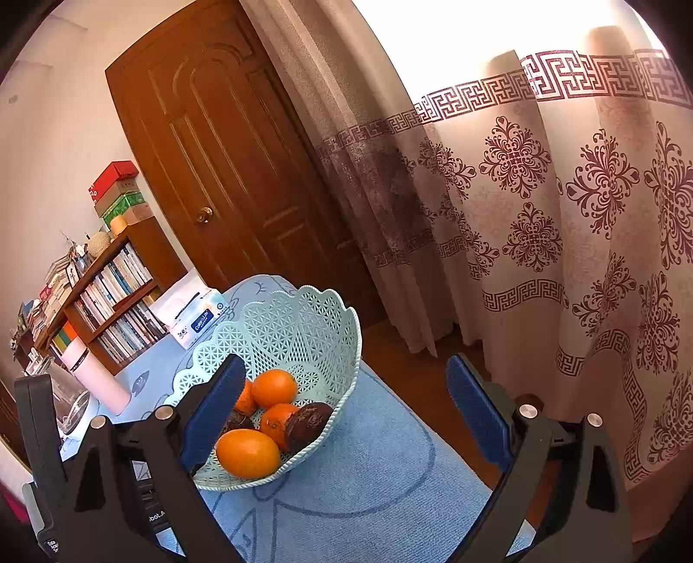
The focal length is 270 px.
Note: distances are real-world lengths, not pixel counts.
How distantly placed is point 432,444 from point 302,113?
3.032ft

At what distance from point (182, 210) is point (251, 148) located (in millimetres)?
433

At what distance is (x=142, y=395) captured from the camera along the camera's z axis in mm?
345

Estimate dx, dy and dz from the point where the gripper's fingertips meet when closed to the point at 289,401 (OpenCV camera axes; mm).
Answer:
(-48, 64, 80)

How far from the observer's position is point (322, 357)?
0.25 metres

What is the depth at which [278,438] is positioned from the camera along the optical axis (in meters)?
0.16

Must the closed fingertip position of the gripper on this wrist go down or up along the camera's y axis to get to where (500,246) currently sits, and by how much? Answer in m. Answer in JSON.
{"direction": "up", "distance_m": 0.105}

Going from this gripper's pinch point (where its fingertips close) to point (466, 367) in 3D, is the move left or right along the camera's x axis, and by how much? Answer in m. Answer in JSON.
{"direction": "right", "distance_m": 0.047}

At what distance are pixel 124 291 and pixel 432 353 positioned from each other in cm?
143.9

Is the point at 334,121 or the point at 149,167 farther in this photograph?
the point at 149,167

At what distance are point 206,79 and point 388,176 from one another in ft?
3.22

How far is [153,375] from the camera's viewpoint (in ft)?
1.27

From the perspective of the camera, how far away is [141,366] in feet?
1.47

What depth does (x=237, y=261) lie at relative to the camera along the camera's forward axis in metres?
1.20

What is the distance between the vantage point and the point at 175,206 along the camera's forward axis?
1.04m

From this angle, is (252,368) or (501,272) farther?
(501,272)

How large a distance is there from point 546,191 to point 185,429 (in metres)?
0.51

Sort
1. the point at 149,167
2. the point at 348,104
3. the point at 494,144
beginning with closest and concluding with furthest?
the point at 494,144, the point at 348,104, the point at 149,167

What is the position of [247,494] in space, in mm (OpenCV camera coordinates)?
(-76, 166, 150)

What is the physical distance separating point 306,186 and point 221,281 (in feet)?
2.02

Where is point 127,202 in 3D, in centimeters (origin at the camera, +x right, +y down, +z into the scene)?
(-96.7, -36.5, 85.1)

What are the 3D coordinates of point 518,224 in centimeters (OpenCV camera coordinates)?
(31.6, -10.8, 39.9)

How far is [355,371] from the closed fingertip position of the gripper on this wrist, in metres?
0.03

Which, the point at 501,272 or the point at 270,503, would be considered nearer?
the point at 270,503

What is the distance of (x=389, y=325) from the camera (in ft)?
4.18

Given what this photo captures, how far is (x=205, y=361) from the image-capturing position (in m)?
0.27

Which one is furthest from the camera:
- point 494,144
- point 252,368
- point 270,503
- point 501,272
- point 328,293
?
point 501,272
